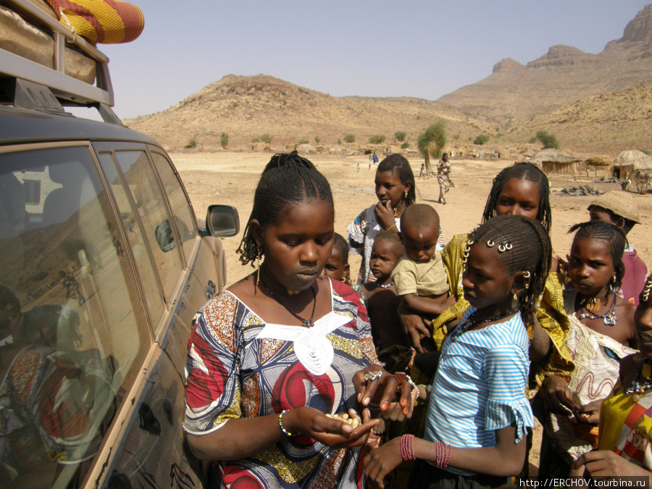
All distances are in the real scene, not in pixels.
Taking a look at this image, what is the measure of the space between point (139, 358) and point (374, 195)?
544 inches

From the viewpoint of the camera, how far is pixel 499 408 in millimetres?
1537

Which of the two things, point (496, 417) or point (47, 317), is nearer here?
point (47, 317)

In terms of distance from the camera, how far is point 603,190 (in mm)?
16016

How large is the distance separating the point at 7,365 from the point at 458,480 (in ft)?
5.51

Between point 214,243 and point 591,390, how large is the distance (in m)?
2.89

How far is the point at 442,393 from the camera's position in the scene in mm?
1752

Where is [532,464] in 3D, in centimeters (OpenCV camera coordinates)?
(162, 173, 318)

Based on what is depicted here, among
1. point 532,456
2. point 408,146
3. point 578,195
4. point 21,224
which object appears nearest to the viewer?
point 21,224

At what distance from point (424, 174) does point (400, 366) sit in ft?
70.6

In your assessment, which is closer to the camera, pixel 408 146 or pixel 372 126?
pixel 408 146

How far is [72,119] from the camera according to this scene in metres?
1.41

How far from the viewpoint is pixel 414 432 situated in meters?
2.36

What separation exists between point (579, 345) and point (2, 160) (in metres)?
2.53

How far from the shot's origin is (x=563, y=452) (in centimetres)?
213

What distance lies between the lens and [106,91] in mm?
2367

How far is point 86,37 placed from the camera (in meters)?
2.24

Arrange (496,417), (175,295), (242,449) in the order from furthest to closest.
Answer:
(175,295), (496,417), (242,449)

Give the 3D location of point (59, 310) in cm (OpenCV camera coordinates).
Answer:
(-72, 18, 109)

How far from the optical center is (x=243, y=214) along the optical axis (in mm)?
11453

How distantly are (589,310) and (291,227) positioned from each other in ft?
6.16

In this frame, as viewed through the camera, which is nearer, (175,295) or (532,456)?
(175,295)

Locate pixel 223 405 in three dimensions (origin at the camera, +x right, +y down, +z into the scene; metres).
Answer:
(-0.33, 0.51, 1.29)
